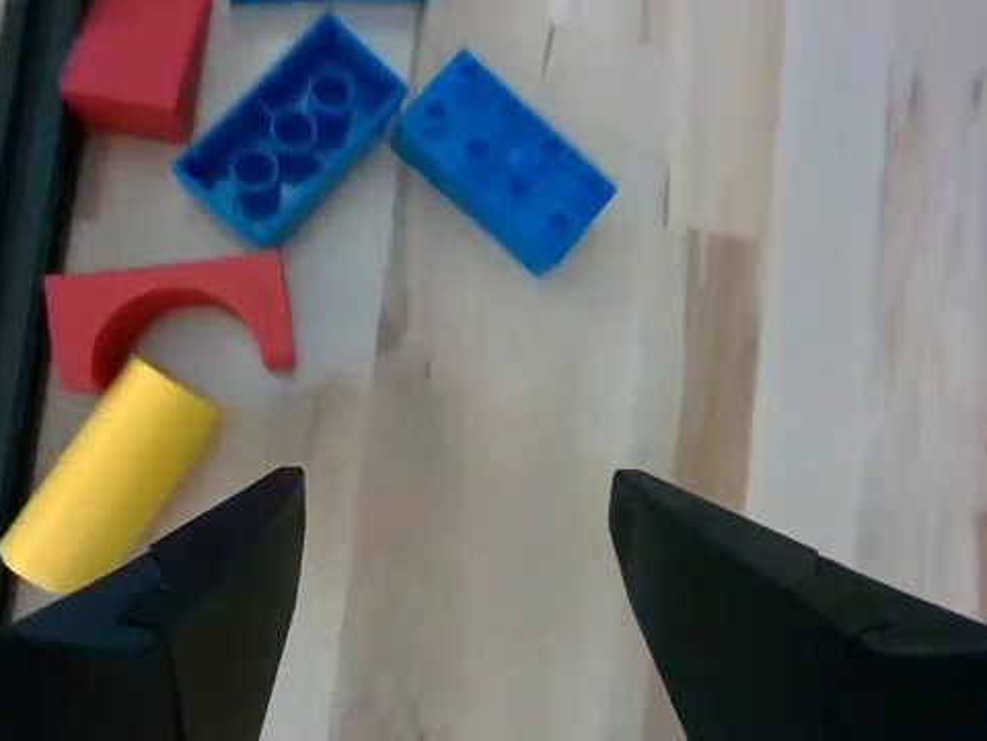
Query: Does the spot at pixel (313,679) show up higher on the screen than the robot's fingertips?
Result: no
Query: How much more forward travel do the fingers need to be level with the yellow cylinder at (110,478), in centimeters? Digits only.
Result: 5
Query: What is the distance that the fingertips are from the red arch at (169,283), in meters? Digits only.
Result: 0.10
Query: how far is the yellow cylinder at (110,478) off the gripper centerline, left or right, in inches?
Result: left: 3
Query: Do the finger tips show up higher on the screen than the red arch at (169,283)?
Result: no
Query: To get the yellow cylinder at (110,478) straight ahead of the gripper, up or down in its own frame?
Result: down
